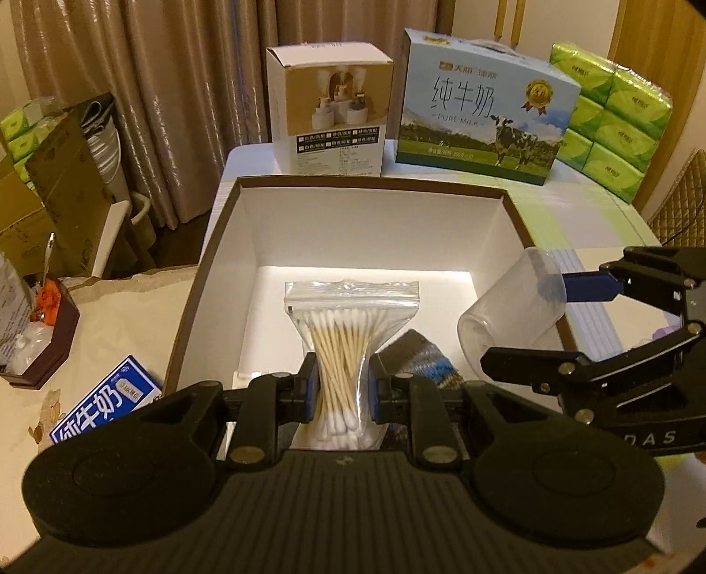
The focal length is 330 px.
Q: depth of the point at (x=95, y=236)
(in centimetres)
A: 80.7 cm from the camera.
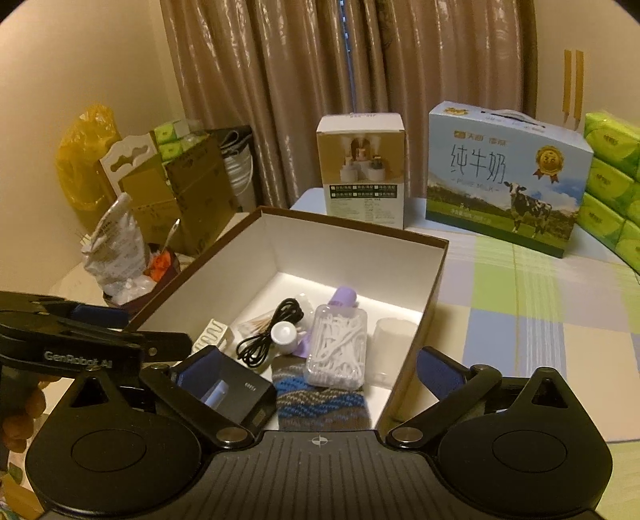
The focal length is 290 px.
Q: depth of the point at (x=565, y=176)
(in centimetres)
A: 31.5 cm from the camera.
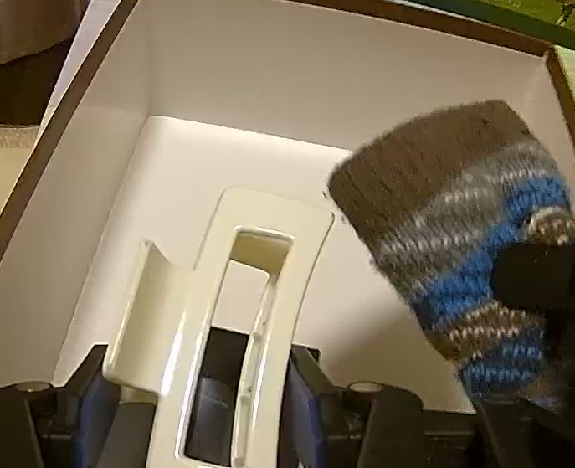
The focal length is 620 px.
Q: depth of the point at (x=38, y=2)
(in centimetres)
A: 145.3 cm from the camera.
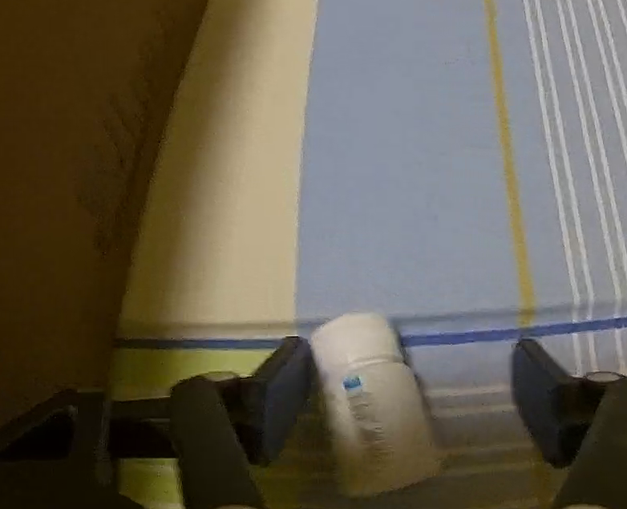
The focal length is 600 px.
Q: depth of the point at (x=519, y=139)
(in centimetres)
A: 19.5 cm from the camera.
